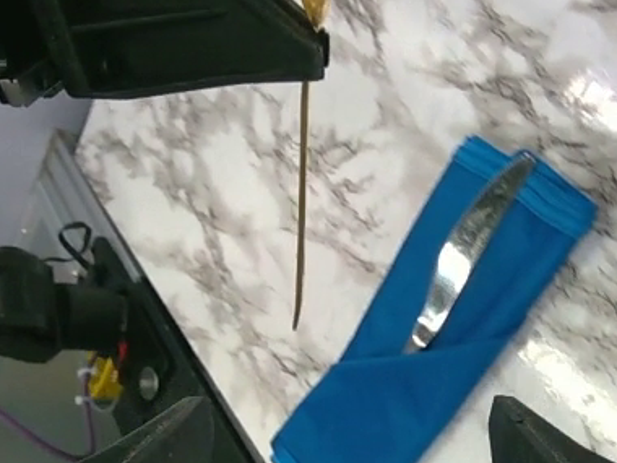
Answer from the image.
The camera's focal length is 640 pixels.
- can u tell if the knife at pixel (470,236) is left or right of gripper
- The knife at pixel (470,236)? right.
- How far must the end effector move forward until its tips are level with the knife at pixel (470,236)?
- It's 18.2 cm.
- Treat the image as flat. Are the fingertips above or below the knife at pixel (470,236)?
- The fingertips appear below the knife at pixel (470,236) in the image.
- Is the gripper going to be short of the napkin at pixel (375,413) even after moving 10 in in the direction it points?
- no
